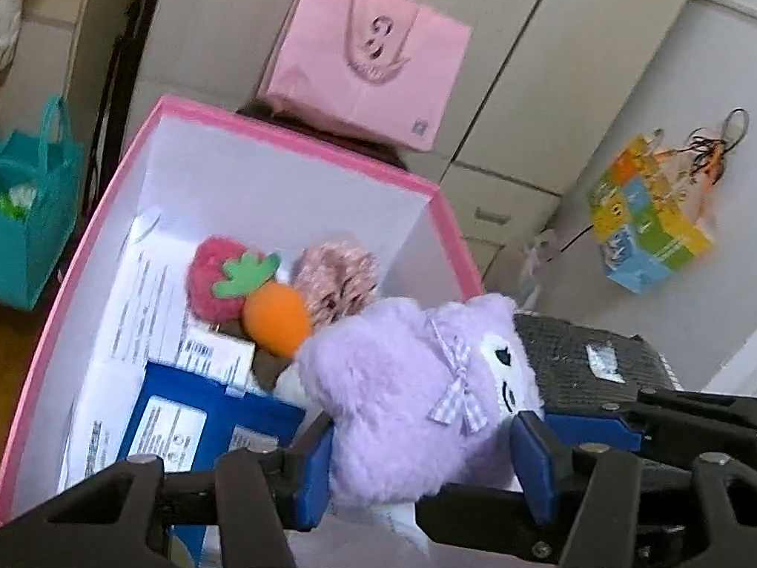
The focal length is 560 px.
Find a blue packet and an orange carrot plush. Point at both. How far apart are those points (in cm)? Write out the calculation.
Blue packet: pixel (194, 429), depth ≈ 24.2 cm
Orange carrot plush: pixel (276, 317), depth ≈ 30.7 cm
Offset in the image plane ≈ 5.7 cm
Depth offset = 30.7 - 24.2 = 6.5 cm
Total distance = √(offset in the image plane² + depth offset²) = √(5.7² + 6.5²) = 8.6 cm
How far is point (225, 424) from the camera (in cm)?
24.8
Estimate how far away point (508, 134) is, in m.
1.195
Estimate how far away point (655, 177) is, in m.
0.972
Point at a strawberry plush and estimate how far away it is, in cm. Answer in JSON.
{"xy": [235, 279], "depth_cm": 32.0}
